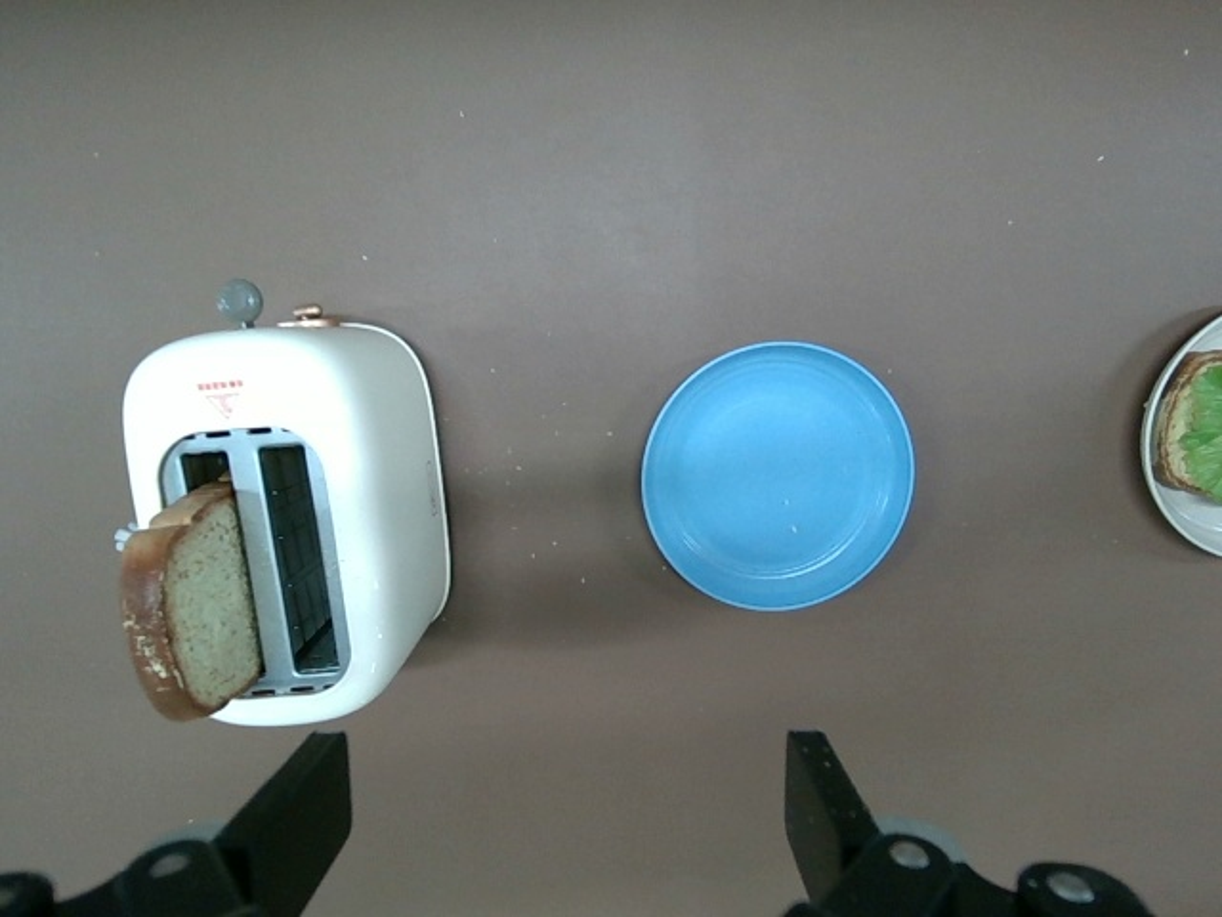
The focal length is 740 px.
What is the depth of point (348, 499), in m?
0.396
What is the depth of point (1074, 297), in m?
0.539
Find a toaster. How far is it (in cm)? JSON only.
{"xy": [308, 409], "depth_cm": 38.6}
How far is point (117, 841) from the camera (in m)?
0.605
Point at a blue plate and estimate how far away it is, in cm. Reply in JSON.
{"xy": [778, 472], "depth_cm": 55.3}
